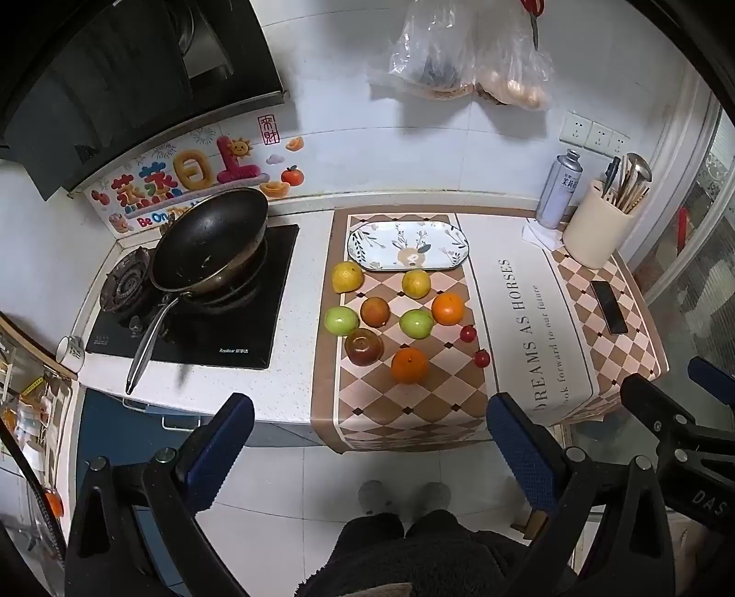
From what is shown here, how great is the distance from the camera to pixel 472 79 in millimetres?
389

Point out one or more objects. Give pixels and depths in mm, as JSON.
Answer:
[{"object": "oval flowered plate", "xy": [367, 239], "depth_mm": 658}, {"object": "checkered mat", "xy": [404, 413], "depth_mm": 448}, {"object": "black pan", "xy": [212, 239], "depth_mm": 618}]

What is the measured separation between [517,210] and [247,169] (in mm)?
771

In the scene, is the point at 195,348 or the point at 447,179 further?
the point at 447,179

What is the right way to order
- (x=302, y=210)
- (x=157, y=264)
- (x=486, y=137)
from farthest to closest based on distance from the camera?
(x=302, y=210)
(x=486, y=137)
(x=157, y=264)

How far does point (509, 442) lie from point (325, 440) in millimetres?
502

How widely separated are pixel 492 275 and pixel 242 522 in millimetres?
1384

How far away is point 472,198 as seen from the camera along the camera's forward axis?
706 millimetres

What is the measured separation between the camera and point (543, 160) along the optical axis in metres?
0.577

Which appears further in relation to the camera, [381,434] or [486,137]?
[486,137]

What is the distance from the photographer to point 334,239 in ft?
2.233

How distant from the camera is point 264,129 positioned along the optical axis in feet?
1.754

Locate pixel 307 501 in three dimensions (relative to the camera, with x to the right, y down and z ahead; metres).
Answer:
(-0.266, 0.813, 0.986)

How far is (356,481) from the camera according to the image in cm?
102.9

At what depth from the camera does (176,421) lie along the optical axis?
532 mm

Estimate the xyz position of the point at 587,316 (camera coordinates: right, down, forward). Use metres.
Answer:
(0.511, 0.012, 0.517)

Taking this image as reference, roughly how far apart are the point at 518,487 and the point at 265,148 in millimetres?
1544

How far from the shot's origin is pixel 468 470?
3.348ft
